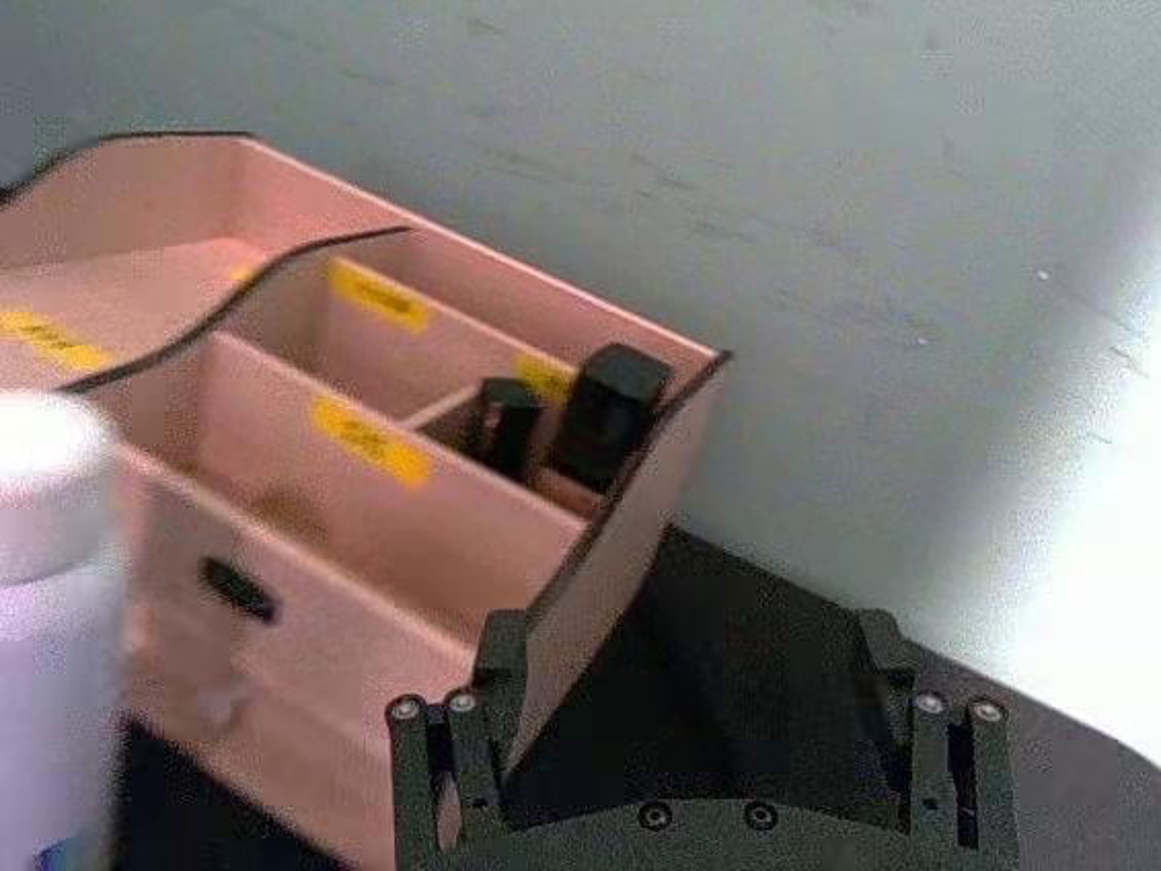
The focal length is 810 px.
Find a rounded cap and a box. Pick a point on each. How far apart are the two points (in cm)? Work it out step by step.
Rounded cap: pixel (56, 444), depth ≈ 15.8 cm
Box: pixel (272, 327), depth ≈ 32.2 cm
Offset in the image plane ≈ 4.8 cm
Depth offset = 32.2 − 15.8 = 16.4 cm
Straight-line distance = √(offset in the image plane² + depth offset²) = √(4.8² + 16.4²) = 17.1 cm
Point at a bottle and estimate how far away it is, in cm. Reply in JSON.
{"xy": [62, 551], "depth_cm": 15.9}
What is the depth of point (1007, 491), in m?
0.421
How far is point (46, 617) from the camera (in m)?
0.161
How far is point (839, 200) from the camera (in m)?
0.402
